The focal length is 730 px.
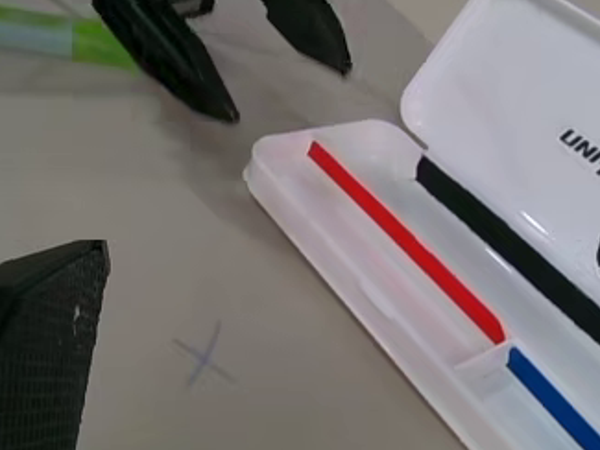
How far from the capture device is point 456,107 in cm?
36.1

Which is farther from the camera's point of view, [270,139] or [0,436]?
[270,139]

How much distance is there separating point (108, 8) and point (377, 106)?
0.174 meters

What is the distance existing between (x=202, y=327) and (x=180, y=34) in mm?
111

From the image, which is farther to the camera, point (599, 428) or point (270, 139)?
point (270, 139)

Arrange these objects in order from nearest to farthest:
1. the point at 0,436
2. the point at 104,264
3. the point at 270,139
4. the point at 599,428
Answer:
1. the point at 0,436
2. the point at 104,264
3. the point at 599,428
4. the point at 270,139

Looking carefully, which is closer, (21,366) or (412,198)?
(21,366)

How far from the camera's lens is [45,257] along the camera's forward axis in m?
0.089

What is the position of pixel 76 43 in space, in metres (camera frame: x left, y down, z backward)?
(0.122, -0.099, -0.394)

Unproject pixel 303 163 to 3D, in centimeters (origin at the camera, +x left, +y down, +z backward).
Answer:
(-0.2, -2.9, -34.6)

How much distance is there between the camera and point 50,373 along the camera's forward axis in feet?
0.266

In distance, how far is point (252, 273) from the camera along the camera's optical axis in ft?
0.970

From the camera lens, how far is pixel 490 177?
0.343m

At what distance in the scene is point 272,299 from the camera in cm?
28.8

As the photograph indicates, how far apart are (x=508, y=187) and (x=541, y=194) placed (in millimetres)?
16

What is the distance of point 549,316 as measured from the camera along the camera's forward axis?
0.982ft

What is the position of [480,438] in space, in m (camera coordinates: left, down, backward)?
(-0.061, 0.072, -0.248)

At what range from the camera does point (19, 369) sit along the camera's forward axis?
72 mm

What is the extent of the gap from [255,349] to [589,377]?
0.418 ft

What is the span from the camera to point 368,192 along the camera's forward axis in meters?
0.331

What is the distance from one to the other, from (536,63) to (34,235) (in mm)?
235

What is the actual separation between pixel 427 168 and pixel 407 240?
57mm

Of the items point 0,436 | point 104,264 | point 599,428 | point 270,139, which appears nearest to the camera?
point 0,436
